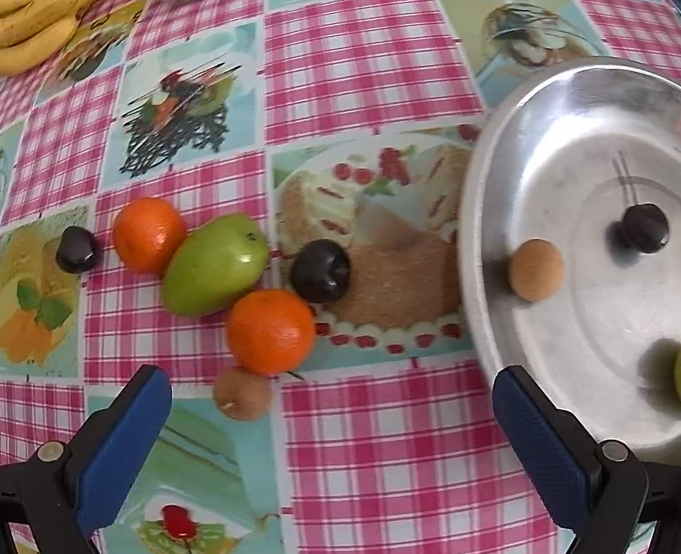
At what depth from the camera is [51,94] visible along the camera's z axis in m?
0.27

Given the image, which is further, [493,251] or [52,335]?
[52,335]

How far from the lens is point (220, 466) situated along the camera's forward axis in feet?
0.55

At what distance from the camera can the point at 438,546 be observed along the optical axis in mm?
143

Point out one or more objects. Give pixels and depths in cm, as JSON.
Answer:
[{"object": "brown round fruit", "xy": [535, 268], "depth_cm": 15.1}, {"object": "small brown fruit", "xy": [241, 394], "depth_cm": 15.4}, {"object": "round metal tray", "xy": [534, 128], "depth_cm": 16.8}, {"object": "dark plum", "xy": [643, 227], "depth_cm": 14.6}]

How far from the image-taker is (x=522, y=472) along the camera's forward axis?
14.7 cm

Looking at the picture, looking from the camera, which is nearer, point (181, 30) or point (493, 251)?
point (493, 251)

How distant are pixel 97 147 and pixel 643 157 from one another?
0.37 metres

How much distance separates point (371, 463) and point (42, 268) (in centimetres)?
24.8

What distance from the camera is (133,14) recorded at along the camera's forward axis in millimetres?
282

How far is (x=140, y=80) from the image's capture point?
0.24m

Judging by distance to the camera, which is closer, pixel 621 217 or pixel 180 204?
pixel 621 217

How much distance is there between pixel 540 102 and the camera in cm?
16.1

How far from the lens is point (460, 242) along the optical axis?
145mm

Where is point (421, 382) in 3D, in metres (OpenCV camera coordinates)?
(0.036, 0.047, 0.166)

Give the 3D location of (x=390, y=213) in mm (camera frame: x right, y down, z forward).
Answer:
(24, -31, 187)

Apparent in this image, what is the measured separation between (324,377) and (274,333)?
1.49 inches

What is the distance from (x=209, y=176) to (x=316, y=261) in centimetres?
9.2
